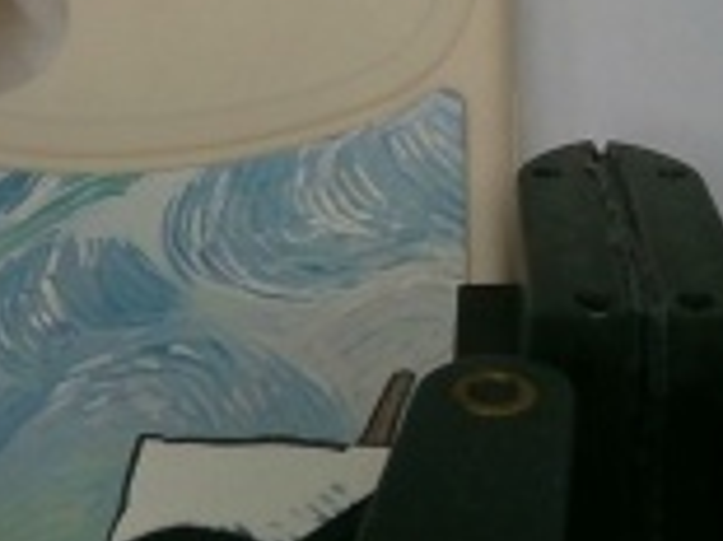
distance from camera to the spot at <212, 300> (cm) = 9.9
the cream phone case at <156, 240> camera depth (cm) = 10.2
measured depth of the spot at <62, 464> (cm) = 9.7
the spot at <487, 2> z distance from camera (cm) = 11.1
